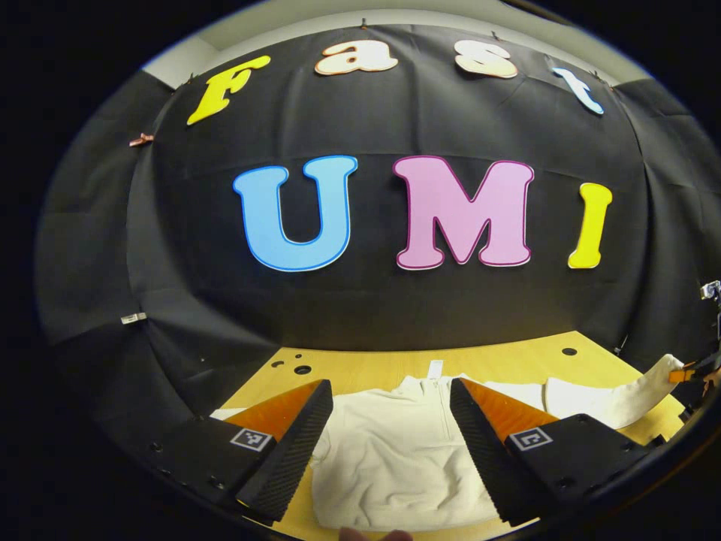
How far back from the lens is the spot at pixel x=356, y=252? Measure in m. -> approximately 0.601 m
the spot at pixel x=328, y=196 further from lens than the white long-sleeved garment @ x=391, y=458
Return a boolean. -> true
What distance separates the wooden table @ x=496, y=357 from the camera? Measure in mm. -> approximately 587 mm
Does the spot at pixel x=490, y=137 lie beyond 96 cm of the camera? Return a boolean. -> false
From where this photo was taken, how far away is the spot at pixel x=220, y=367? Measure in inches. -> approximately 28.2 in
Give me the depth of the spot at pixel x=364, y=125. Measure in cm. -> approximately 49.1 cm
